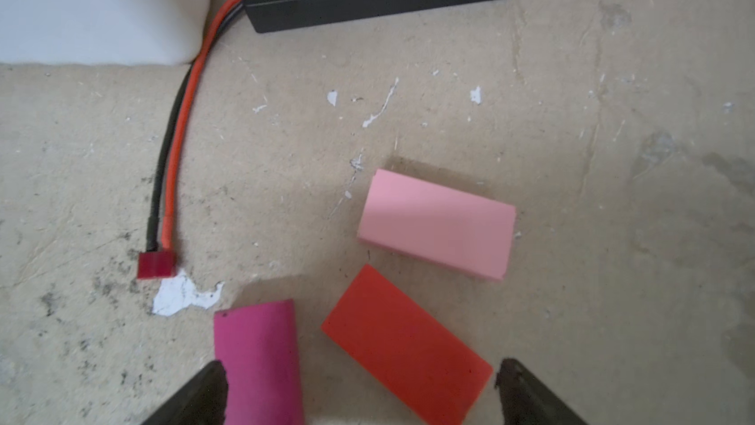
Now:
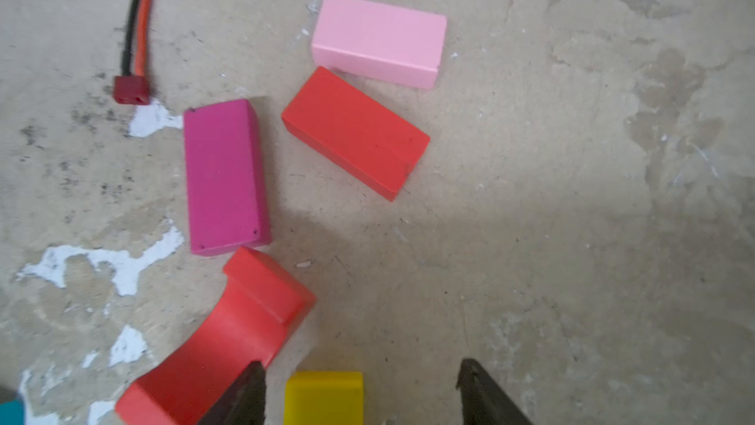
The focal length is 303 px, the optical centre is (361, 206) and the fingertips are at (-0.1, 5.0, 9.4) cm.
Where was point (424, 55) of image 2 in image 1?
[489, 257]
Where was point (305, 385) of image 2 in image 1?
out of view
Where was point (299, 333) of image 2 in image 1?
out of view
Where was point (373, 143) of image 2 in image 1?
[426, 374]
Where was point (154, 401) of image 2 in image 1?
out of view
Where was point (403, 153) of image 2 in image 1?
[461, 389]
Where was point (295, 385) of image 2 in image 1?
out of view
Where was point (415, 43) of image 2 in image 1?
[478, 242]
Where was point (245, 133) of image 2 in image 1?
[283, 346]
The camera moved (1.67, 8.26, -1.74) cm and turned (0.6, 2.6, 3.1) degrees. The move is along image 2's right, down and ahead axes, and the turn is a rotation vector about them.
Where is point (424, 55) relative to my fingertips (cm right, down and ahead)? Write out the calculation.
In image 1: (489, 257)
Lens distortion: small
Corrected for the turn = (489, 257) rotated by (-0.6, -2.6, -3.1) degrees = (476, 253)
Shift in y = 253 - 55 = 198 px
Pixels from centre = 253 - 206 = 47 px
Depth = (focal length * move down - pixels from centre * move ahead) / shift = (303 * 8.26 - 47 * (-1.74)) / 198 = (2502.78 - (-81.78)) / 198 = 2584.56 / 198 = 13.1 cm
Right of the camera ~ 2.7 cm
Down from the camera ~ -6.1 cm
Offset = (right, down, depth) - fingertips = (2.7, -6.1, 13.1) - (-0.1, 5.0, 9.4) = (2.8, -11.1, 3.7) cm
If I closed now, would that point be between the fingertips? no
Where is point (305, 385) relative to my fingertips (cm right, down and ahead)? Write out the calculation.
In image 1: out of view, so can't triangulate
Depth by eye ~ 11.0 cm
Right of the camera ~ -2.0 cm
Down from the camera ~ 6.1 cm
Offset = (right, down, depth) - fingertips = (-2.0, 6.1, 11.0) - (-0.1, 5.0, 9.4) = (-1.9, 1.1, 1.6) cm
If I closed now, would that point be between the fingertips? maybe
